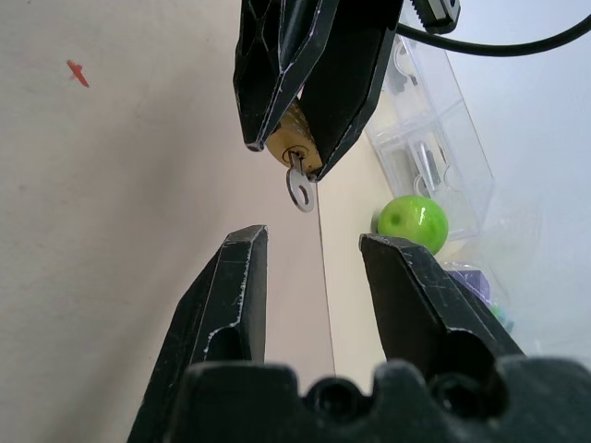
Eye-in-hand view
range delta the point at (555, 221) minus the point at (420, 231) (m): 0.16
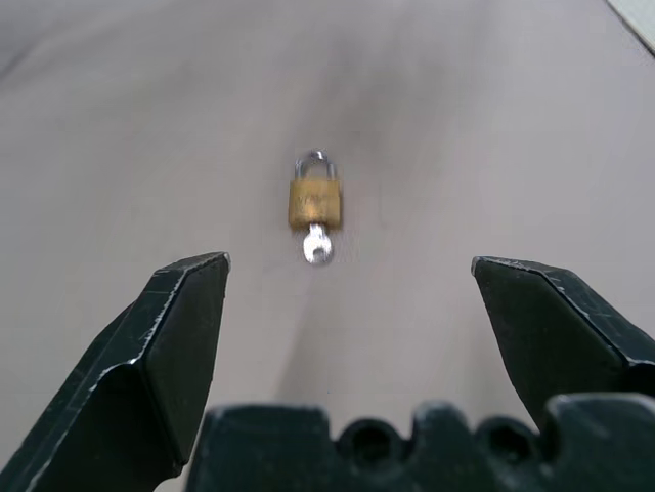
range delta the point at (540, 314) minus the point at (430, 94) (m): -0.14
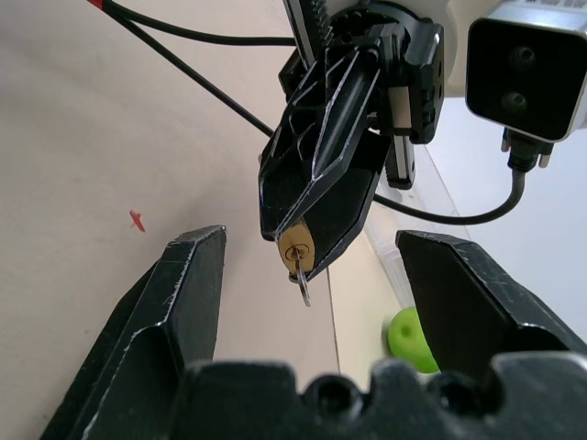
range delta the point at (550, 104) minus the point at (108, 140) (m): -0.12
